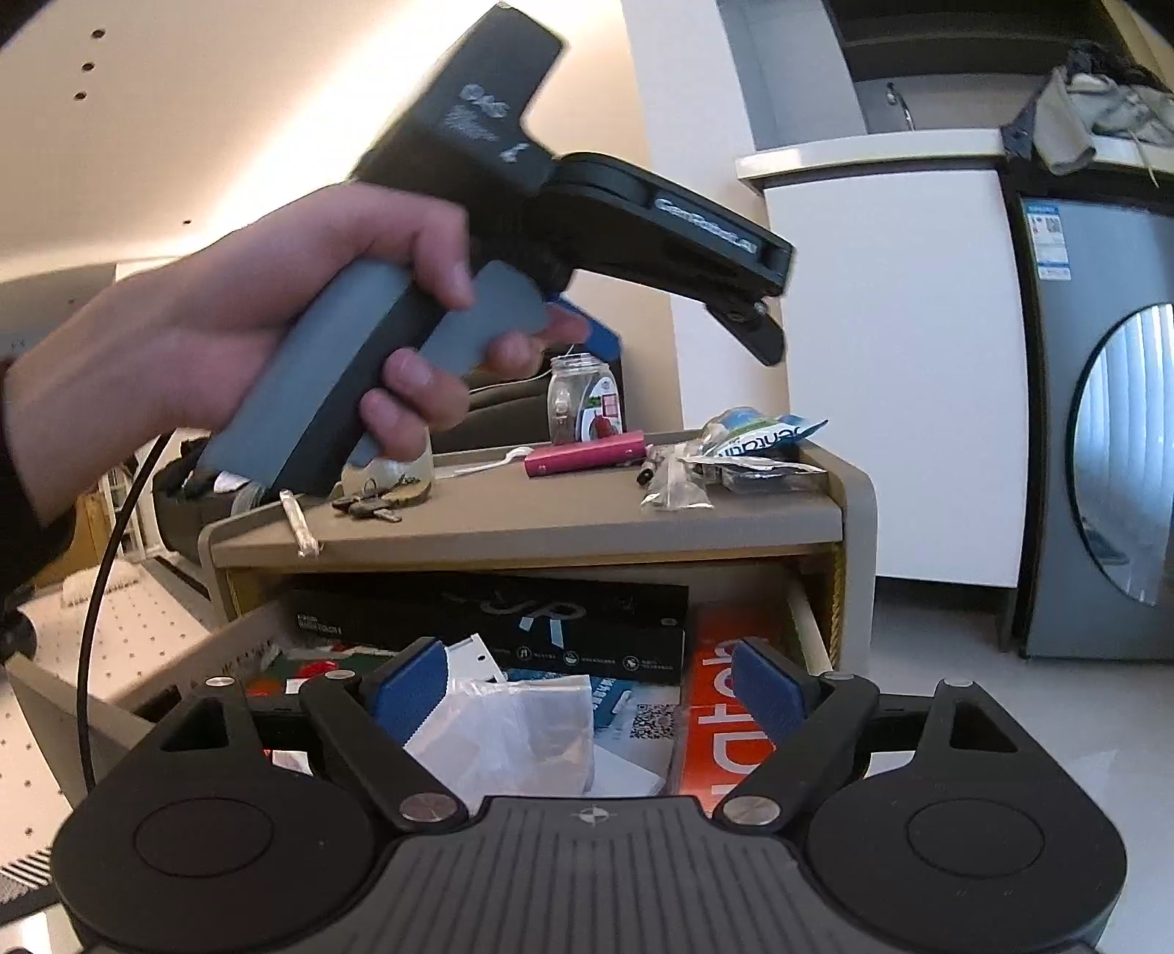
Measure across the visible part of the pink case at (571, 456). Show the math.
Actual size ≈ 10.3 cm
Edges: (525, 465), (645, 444)
Size in pixels = √((645 − 525)² + (465 − 444)²) = 122 px
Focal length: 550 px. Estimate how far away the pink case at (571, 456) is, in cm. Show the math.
Depth = focal length × actual size / size in pixels = 550 × 10.3 / 122 = 46.4 cm
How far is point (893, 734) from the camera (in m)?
0.081
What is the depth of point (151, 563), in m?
2.356
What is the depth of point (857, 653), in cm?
25.0
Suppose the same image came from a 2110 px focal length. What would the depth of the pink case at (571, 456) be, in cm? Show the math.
Depth = focal length × actual size / size in pixels = 2110 × 10.3 / 122 = 178.1 cm
